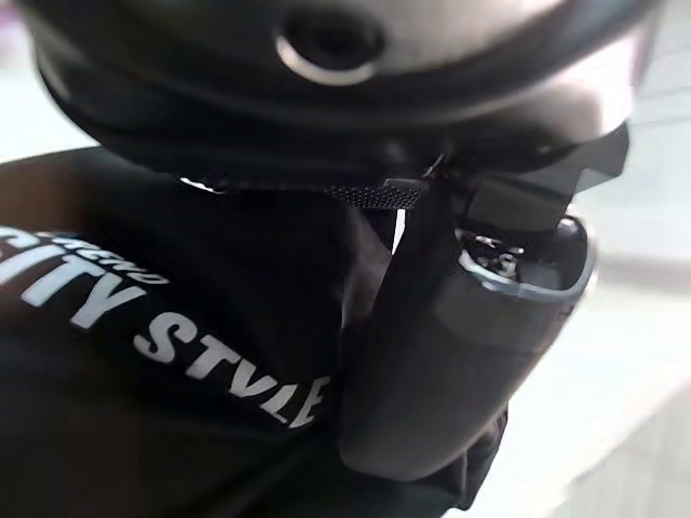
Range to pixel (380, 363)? Depth: 3.7 in.
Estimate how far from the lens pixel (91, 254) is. It's roughly 5.0 in from the lens.
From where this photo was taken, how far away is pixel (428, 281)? 3.1 in from the camera.
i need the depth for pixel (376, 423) I'd estimate 3.8 in.
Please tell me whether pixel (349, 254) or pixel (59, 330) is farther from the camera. It would be pixel (349, 254).
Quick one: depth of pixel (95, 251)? Estimated at 5.0 in.
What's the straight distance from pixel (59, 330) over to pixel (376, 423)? ~4.0 in
